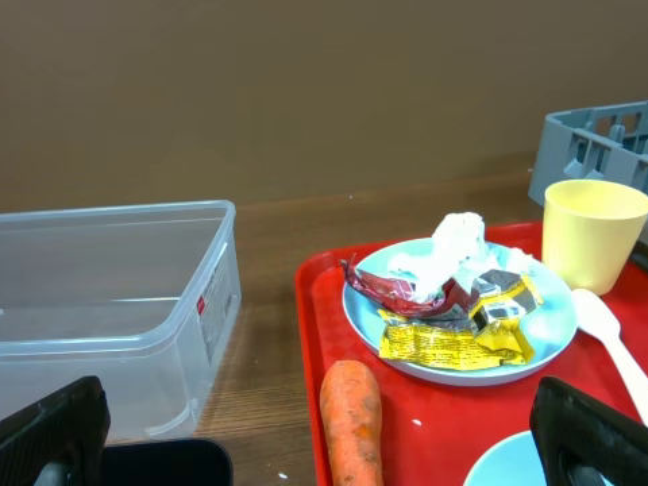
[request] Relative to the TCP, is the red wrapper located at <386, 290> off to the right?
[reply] yes
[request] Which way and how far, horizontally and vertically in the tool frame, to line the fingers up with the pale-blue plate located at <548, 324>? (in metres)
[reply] The gripper should go 0.171 m right and 0.127 m down.
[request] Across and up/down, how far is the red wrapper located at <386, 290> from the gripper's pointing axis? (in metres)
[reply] The in-plane displacement from the gripper axis to the red wrapper located at <386, 290> amounts to 0.051 m right and 0.118 m down.
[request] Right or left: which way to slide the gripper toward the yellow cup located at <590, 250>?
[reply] Should be right.
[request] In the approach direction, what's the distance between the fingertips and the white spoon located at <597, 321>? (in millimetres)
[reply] 198 mm forward.
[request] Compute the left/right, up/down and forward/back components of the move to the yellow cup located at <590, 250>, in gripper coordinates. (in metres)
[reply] In the gripper's frame, the offset from the fingertips to the yellow cup located at <590, 250> is 0.211 m right, 0.083 m down and 0.235 m forward.
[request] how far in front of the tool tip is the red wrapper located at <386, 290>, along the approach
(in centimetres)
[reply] 23.1 cm along the approach axis.
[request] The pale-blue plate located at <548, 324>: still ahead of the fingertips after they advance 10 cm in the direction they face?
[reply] yes
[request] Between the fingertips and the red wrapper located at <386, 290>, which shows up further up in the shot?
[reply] The red wrapper located at <386, 290> is further up in the shot.
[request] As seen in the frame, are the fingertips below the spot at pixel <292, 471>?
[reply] No.
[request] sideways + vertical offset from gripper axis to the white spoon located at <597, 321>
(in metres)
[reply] To line the gripper up with the white spoon located at <597, 321> in its own frame, it should move 0.207 m right and 0.124 m down.
